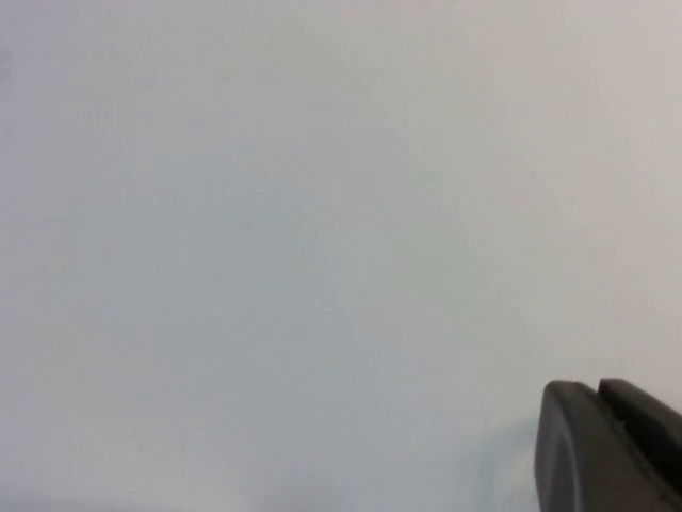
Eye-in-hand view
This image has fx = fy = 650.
Say the depth of pixel (650, 425). Use centimeters. Tell me briefly.
Somewhere near 9.6 cm.

Say the depth of pixel (593, 449). Use centimeters. Tell me briefly.
Somewhere near 8.8 cm.

Say the depth of pixel (573, 412). Use centimeters. Tell me briefly.
Somewhere near 9.9 cm.

Say the depth of pixel (649, 476). Use centimeters. Tell me briefly.
Somewhere near 8.2 cm.

Say the depth of pixel (635, 495). Use centimeters. Tell me briefly.
Somewhere near 7.7 cm.

Say the depth of pixel (564, 416). Use centimeters. Tell me briefly.
Somewhere near 10.0 cm.

Roughly how far is pixel (564, 416) from pixel (650, 425) in the actual scene, in centimeters? Tell me briefly.
approx 1.2 cm

